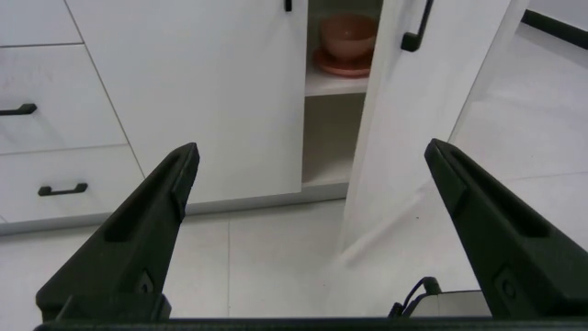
The pinkish bowl located at (x=347, y=31) is at a depth of 78 cm.
Pixel (x=548, y=60) and the pinkish bowl located at (x=347, y=31) are 168 cm apart.
Between pixel (x=136, y=38) and pixel (x=155, y=142), the nearer to the camera turns out to be pixel (x=136, y=38).
Pixel (x=238, y=74) is at a depth of 60 cm.
